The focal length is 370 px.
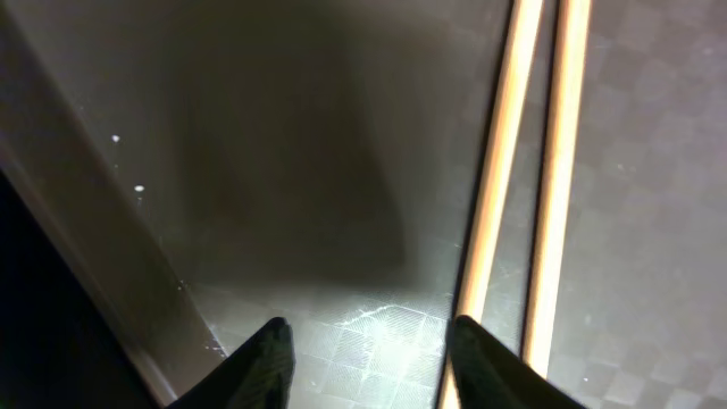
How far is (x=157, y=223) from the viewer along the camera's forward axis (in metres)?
0.11

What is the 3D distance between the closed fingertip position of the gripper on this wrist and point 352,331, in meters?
0.03

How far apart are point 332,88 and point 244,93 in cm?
2.5

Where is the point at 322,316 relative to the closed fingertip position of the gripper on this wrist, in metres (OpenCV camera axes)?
(-0.013, 0.002, 0.025)

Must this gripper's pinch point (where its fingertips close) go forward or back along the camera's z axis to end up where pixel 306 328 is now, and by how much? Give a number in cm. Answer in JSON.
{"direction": "forward", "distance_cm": 2.5}

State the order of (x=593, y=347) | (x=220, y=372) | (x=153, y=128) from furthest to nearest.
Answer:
(x=593, y=347) > (x=153, y=128) > (x=220, y=372)

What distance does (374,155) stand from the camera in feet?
0.37

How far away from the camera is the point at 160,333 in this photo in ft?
0.36

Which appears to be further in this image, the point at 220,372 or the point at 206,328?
the point at 206,328

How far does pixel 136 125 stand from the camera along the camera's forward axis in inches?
4.18

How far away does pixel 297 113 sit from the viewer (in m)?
0.11

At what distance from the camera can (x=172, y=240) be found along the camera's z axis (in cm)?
11.3

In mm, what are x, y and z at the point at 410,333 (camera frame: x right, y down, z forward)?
(15, 43, 124)

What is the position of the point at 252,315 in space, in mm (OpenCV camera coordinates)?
(-36, 35, 118)

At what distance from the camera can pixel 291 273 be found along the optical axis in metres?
0.12

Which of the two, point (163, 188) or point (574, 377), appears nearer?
point (163, 188)

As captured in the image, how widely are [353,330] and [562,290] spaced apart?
0.237 ft

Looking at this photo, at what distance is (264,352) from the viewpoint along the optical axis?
7.8 centimetres

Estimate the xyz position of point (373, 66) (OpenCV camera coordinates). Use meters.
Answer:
(0.002, -0.041, 0.108)

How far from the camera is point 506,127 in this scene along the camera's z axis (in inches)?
4.42

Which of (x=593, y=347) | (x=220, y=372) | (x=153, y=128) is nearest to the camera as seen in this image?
(x=220, y=372)

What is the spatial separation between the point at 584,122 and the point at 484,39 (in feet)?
0.14

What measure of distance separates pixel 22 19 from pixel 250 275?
3.68 inches

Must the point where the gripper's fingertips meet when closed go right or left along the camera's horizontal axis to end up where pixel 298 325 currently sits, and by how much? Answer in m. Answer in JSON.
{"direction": "left", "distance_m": 0.021}

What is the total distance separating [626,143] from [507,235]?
0.159ft

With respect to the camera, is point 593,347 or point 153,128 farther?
point 593,347

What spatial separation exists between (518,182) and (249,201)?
85 millimetres
